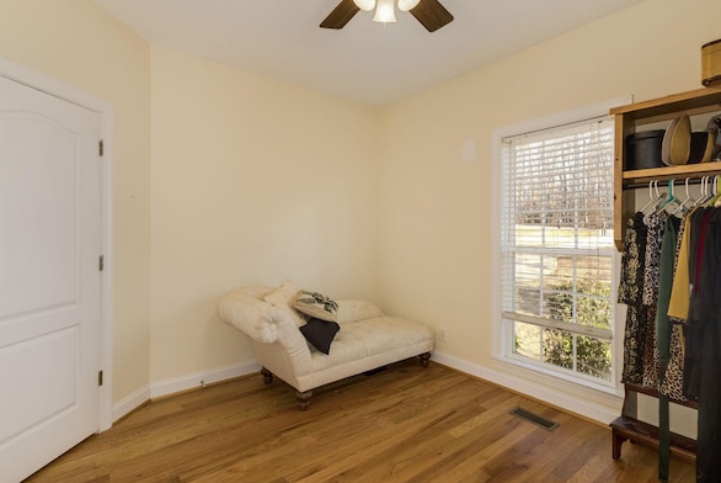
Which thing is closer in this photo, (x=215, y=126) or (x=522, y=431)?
(x=522, y=431)

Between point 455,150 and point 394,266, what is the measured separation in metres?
1.50

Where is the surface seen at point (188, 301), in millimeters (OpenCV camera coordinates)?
(-1484, 514, 2983)

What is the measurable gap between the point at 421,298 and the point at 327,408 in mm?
1590

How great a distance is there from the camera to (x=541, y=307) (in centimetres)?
294

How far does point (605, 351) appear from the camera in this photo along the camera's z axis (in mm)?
2656

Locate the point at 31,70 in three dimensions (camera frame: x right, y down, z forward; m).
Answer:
(-1.81, -0.94, 1.85)

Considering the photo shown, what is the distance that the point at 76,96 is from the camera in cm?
212

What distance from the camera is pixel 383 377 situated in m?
3.32

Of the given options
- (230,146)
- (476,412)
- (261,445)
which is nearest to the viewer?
(261,445)

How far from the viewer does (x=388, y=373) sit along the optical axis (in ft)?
11.2

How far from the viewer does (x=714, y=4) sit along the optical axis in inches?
80.7

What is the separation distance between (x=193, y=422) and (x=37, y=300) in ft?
4.21

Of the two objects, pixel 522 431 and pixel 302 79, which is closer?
pixel 522 431

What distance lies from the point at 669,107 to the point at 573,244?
1074 mm

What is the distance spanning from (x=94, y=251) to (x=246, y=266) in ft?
4.09

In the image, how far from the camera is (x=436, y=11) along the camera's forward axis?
198cm

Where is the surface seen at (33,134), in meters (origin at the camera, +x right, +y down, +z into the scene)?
(-1.81, -0.59, 1.88)

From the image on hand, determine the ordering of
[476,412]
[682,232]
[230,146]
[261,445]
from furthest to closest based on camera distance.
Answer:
[230,146] > [476,412] > [261,445] > [682,232]

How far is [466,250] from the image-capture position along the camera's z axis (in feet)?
11.1

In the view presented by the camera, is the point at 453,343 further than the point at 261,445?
Yes

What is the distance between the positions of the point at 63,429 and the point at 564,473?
2.97 meters

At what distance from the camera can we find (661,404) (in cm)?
193
